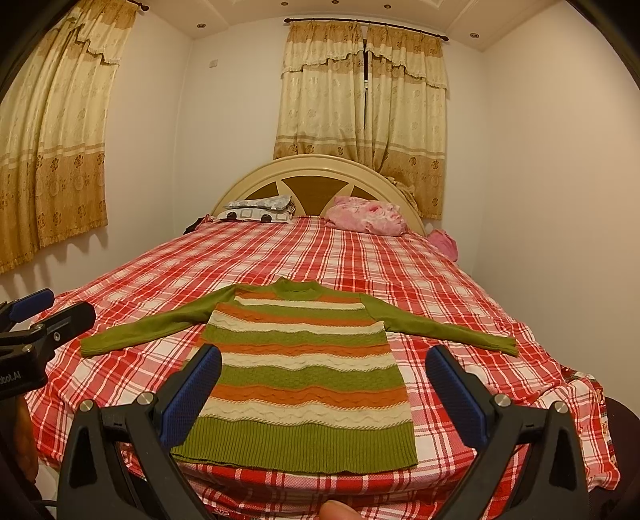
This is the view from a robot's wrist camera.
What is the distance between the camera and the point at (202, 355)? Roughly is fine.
0.1 m
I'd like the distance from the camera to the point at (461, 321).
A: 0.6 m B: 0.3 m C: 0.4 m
A
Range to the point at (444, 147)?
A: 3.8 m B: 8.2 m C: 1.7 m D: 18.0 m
C
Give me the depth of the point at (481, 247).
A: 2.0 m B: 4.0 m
A
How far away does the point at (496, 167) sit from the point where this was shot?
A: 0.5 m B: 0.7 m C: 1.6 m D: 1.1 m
C
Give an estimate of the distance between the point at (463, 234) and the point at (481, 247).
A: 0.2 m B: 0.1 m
A
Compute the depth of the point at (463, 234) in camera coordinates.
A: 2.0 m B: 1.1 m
A
